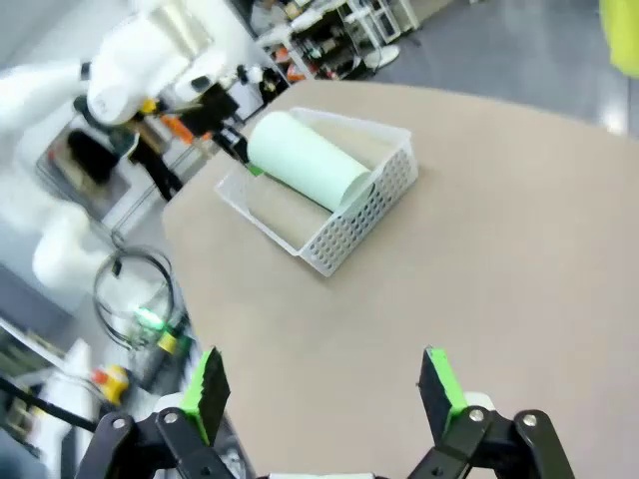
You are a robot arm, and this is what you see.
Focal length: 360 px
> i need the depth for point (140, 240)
About 3.47 metres.
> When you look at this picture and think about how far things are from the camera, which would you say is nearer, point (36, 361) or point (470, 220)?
Point (470, 220).
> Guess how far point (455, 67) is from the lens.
About 2.32 metres.
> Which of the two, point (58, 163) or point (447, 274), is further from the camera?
Point (58, 163).
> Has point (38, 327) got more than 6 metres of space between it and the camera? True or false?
False.
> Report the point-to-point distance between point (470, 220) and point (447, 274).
About 0.08 metres.
